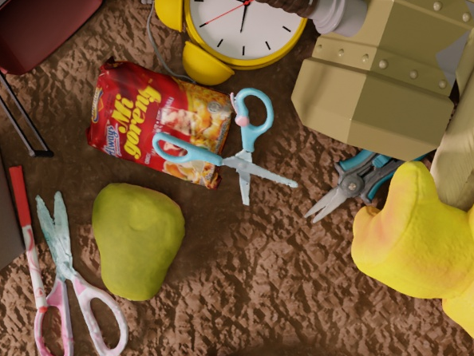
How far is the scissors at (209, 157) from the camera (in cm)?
62.0
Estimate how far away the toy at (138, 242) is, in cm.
67.6
